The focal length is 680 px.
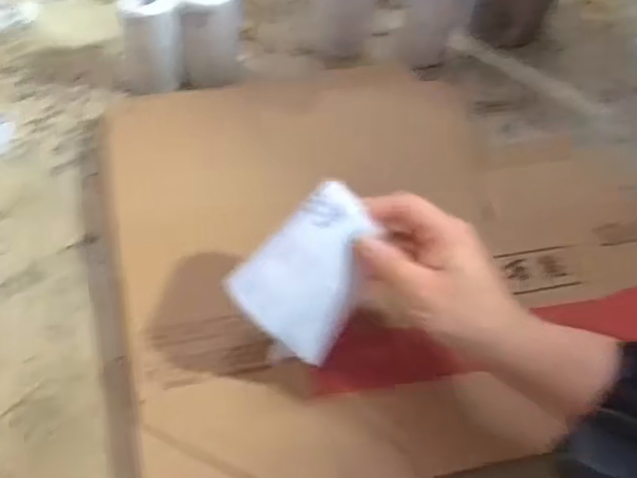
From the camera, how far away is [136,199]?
1.708ft

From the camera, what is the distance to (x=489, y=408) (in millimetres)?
463

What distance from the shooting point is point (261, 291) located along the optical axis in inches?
16.71

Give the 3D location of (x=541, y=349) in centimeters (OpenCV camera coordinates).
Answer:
(12.5, 6.2, 39.4)

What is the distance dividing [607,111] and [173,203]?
41.4 centimetres

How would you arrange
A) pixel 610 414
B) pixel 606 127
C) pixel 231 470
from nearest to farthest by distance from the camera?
pixel 610 414 → pixel 231 470 → pixel 606 127

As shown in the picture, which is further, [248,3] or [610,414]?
[248,3]

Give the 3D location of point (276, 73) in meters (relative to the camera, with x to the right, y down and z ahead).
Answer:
(-0.041, -0.162, 0.663)

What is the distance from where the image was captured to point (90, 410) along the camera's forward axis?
0.478 meters

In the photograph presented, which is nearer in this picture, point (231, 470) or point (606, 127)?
point (231, 470)

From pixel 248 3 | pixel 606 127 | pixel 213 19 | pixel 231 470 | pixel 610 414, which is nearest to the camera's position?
pixel 610 414

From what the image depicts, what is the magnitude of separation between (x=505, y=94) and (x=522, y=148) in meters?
0.062

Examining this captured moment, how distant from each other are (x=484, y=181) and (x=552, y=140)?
0.400 feet

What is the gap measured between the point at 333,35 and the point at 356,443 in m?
0.378

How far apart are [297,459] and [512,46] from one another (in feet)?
1.543

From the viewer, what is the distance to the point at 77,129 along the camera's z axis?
59.7cm

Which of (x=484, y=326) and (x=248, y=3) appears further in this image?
(x=248, y=3)

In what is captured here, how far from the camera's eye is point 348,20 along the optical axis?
643mm

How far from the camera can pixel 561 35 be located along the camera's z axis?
2.363 feet

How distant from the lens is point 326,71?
663mm

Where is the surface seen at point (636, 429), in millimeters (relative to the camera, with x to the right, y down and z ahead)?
(172, 103, 383)

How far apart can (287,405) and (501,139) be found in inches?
13.03

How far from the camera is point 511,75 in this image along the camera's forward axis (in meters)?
0.693
